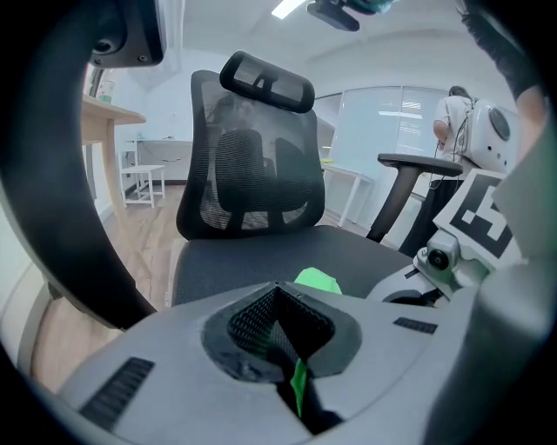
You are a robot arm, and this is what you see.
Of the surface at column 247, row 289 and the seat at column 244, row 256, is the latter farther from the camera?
yes
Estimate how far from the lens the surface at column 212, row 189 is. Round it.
30 cm
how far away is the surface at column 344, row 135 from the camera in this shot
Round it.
204 cm
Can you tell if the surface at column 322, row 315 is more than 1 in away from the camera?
yes
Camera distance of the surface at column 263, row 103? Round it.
38 cm
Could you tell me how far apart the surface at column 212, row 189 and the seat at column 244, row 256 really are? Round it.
18 cm
